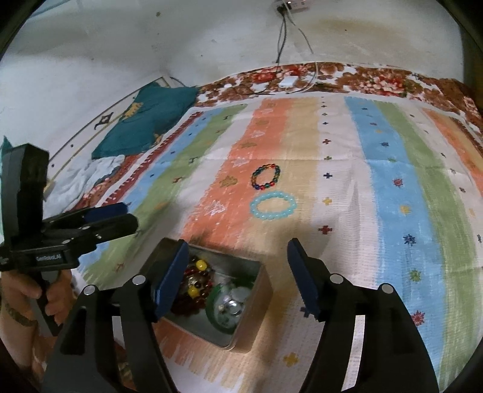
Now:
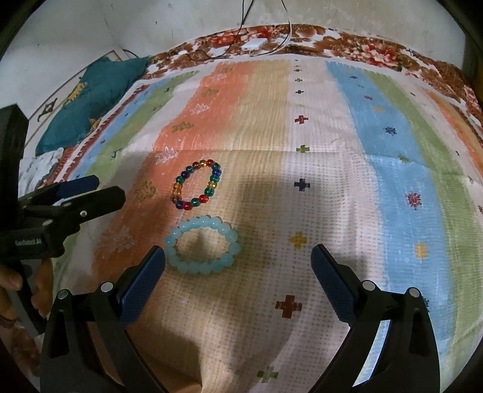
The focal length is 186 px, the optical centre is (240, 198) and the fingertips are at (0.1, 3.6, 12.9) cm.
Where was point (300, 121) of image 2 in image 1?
[326, 143]
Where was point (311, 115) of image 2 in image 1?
[333, 139]
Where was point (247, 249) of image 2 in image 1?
[300, 206]
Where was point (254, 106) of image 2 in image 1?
[296, 133]
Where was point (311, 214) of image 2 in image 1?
[334, 188]
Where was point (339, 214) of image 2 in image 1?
[349, 188]
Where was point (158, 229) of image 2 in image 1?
[242, 200]
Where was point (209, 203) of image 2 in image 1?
[276, 186]
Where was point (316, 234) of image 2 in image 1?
[337, 197]
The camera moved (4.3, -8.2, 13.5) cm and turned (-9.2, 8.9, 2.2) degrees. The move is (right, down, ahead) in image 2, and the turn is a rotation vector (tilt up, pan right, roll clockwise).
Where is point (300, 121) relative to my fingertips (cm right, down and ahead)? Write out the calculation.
In image 1: (326, 143)
Lens distortion: too large to triangulate
Estimated depth ≈ 24.1 cm
Right of the camera ≈ 8.6 cm
Down from the camera ≈ -10.9 cm
From the fingertips = (right, down, depth) - fingertips = (8.6, -10.9, 24.1) - (0.1, 3.6, 12.9) = (8.5, -14.5, 11.2) cm
Is that point where the fingertips would close? no
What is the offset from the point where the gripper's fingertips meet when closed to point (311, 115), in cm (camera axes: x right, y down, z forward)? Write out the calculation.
In image 1: (333, 139)
Lens distortion: too large to triangulate
Estimated depth ≈ 24.5 cm
Right of the camera ≈ 10.6 cm
Down from the camera ≈ -12.3 cm
From the fingertips = (right, down, depth) - fingertips = (10.6, -12.3, 24.5) - (0.1, 3.6, 12.9) = (10.5, -15.9, 11.6) cm
Is that point where the fingertips would close? no
